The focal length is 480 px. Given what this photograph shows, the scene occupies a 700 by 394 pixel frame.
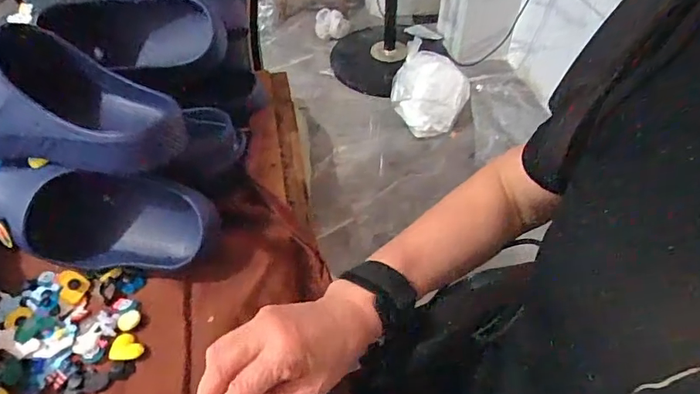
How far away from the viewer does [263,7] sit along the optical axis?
71.44 inches

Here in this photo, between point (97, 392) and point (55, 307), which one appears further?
point (55, 307)

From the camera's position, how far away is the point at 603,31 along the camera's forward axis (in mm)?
323

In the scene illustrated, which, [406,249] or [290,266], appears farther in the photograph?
[290,266]

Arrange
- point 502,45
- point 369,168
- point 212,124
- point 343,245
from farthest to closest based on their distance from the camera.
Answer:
point 502,45 > point 369,168 > point 343,245 > point 212,124

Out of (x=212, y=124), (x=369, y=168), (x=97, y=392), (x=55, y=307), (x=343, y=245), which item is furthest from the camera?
(x=369, y=168)

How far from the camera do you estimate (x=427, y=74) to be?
55.13 inches

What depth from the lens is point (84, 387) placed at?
0.425m

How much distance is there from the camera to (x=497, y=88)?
1537 millimetres

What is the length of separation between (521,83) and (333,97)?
2.017ft

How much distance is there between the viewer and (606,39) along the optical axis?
1.059ft

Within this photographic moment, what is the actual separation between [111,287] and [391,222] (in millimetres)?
885

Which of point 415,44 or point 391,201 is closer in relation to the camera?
point 391,201

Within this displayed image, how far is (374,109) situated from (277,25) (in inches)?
22.94

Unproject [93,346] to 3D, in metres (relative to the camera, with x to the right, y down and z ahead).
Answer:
(-0.236, 0.137, 0.444)

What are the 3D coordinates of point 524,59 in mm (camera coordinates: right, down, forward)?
(577, -454, 1599)

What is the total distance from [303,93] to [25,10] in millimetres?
1072

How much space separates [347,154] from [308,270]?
972 millimetres

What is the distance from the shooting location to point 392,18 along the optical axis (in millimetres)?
1842

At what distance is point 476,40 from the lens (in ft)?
5.534

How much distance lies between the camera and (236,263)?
50.4 centimetres

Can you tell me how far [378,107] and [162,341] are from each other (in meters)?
1.222

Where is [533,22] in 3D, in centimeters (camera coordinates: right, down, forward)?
(57.7, -55.0, 151.8)
